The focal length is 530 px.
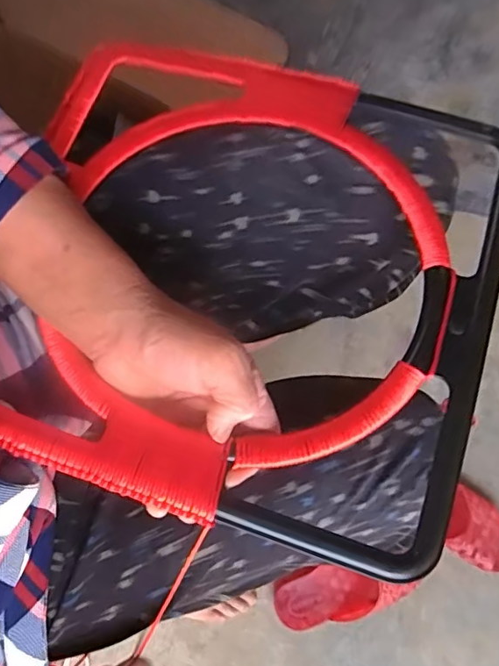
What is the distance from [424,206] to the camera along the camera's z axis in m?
0.391

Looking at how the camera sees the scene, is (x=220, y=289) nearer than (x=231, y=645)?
Yes

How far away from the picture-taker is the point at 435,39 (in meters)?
1.092

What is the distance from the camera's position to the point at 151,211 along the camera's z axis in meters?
0.378

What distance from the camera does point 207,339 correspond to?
0.282m

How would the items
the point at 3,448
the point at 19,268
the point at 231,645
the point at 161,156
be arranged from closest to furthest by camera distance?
the point at 3,448 < the point at 19,268 < the point at 161,156 < the point at 231,645

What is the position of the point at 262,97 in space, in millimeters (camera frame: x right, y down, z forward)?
(5, -169, 423)

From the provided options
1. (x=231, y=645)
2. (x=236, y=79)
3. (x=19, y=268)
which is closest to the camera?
(x=19, y=268)

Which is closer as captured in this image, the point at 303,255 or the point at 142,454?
the point at 142,454

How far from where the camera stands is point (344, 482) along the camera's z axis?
0.379 m

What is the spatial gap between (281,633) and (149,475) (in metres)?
0.539

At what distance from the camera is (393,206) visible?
1.337 feet

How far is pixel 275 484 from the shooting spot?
358 millimetres

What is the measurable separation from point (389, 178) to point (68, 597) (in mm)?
352

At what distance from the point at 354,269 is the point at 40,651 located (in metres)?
0.352

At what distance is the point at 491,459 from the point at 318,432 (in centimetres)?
61.4

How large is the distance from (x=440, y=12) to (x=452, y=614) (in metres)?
0.998

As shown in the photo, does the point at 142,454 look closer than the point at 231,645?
Yes

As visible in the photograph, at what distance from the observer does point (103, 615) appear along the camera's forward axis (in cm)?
31.7

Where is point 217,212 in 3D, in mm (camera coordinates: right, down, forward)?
(-26, -81, 386)

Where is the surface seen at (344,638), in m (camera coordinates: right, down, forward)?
(0.130, 0.427, 0.711)

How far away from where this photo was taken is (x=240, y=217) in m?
0.387

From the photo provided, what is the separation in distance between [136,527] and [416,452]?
0.714ft
